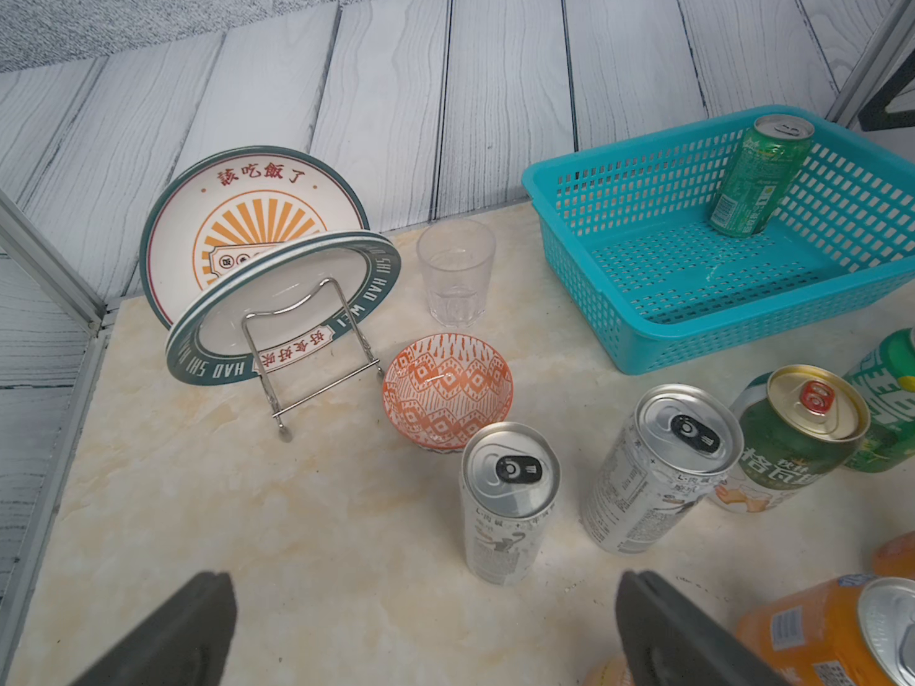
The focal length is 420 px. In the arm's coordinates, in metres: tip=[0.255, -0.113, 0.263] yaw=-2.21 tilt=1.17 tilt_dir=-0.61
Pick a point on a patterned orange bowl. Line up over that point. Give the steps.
Patterned orange bowl: at (449, 380)
Going straight down, the gripper lands at: (441, 677)
Gap right in the picture ≈ 0.019 m
Gap up in the picture ≈ 0.220 m
Picture right, in the arm's axes = (cos(yaw), sin(yaw)) = (cos(-2.21), sin(-2.21)) = (-0.597, -0.803)
Picture up, in the arm's axes = (-sin(yaw), cos(yaw)) = (0.803, -0.597)
Move = gap right × picture right + gap up × picture up = 0.019 × (-0.597, -0.803) + 0.220 × (0.803, -0.597) = (0.165, -0.147) m
New position = tip + move = (0.255, -0.113) + (0.165, -0.147) = (0.420, -0.260) m
Distance to move = √(0.165² + (-0.147)²) = 0.221 m
Lined up before moving (within 0.02 m)? 0.221 ≥ 0.02, so no
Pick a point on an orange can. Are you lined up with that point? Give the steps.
Orange can: at (870, 636)
Going straight down, the gripper lands at: (441, 677)
Gap right in the picture ≈ 0.202 m
Gap up in the picture ≈ 0.005 m
Picture right, in the arm's axes = (cos(yaw), sin(yaw)) = (cos(-2.21), sin(-2.21)) = (-0.597, -0.803)
Picture up, in the arm's axes = (-sin(yaw), cos(yaw)) = (0.803, -0.597)
Move = gap right × picture right + gap up × picture up = 0.202 × (-0.597, -0.803) + 0.005 × (0.803, -0.597) = (-0.117, -0.165) m
New position = tip + move = (0.255, -0.113) + (-0.117, -0.165) = (0.138, -0.278) m
Distance to move = √((-0.117)² + (-0.165)²) = 0.202 m
Lined up (within 0.02 m)? 0.202 ≥ 0.02, so no
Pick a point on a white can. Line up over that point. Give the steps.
White can: at (680, 442)
Going straight down, the gripper lands at: (441, 677)
Gap right in the picture ≈ 0.136 m
Gap up in the picture ≈ 0.086 m
Picture right, in the arm's axes = (cos(yaw), sin(yaw)) = (cos(-2.21), sin(-2.21)) = (-0.597, -0.803)
Picture up, in the arm's axes = (-sin(yaw), cos(yaw)) = (0.803, -0.597)
Move = gap right × picture right + gap up × picture up = 0.136 × (-0.597, -0.803) + 0.086 × (0.803, -0.597) = (-0.012, -0.161) m
New position = tip + move = (0.255, -0.113) + (-0.012, -0.161) = (0.243, -0.274) m
Distance to move = √((-0.012)² + (-0.161)²) = 0.161 m
Lined up before moving (within 0.02 m)? 0.161 ≥ 0.02, so no
